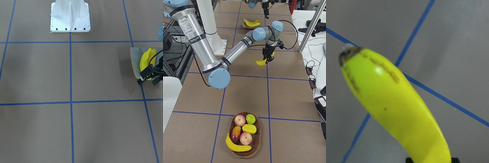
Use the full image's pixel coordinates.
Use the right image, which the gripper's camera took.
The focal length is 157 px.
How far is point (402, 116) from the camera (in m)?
0.114
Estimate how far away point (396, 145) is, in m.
0.404
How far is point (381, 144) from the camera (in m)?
0.402
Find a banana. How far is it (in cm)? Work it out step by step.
Location: (401, 112)
Opposite edges: (378, 121), (415, 90)
Size in pixels = sqrt((415 - 378)**2 + (121 - 90)**2) = 48 px
Physical size ~ 3.7 cm
Distance = focal length * physical size / size in pixels = 157 * 3.7 / 48 = 12.1 cm
